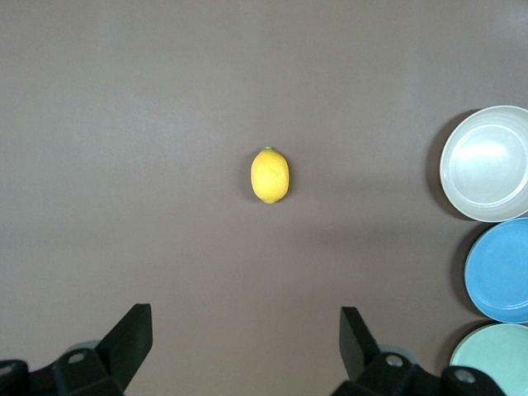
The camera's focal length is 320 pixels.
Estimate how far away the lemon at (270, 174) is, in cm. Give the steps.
True size ≈ 9.2 cm
Edge pixels: (270, 147), (270, 203)
Size in the image = 203 − 147 = 56 px
Distance = focal length × true size / size in the image = 320 × 9.2 / 56 = 52.6 cm
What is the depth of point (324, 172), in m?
0.563
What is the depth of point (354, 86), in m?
0.543
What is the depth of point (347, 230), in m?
0.577
